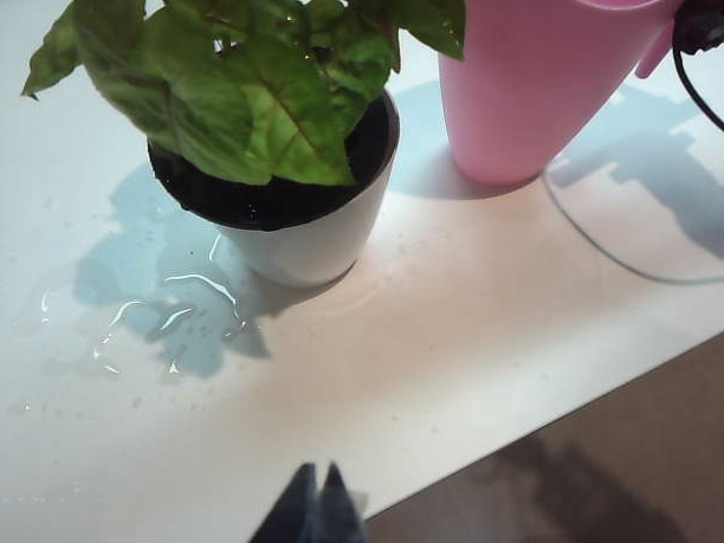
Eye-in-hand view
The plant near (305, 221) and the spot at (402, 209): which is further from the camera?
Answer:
spot at (402, 209)
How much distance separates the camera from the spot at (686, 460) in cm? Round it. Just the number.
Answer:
36
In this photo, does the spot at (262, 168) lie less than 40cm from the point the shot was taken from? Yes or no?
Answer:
yes
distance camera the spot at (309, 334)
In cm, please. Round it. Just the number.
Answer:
38
